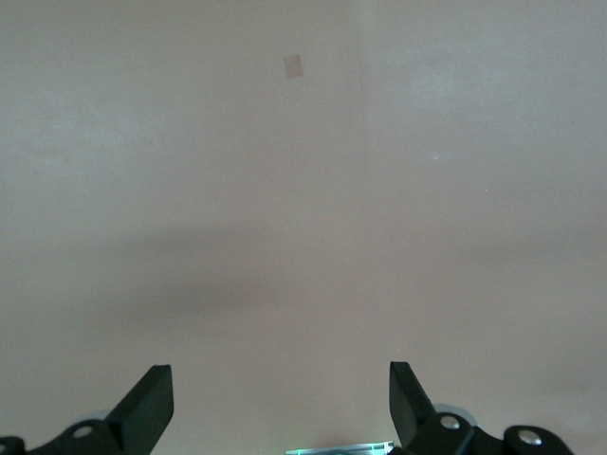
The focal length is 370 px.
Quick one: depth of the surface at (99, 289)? 0.591 m
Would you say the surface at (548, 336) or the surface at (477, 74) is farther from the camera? The surface at (548, 336)
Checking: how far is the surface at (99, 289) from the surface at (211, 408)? 0.278 m
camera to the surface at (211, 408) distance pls 0.638 m
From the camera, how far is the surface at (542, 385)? 0.626 m
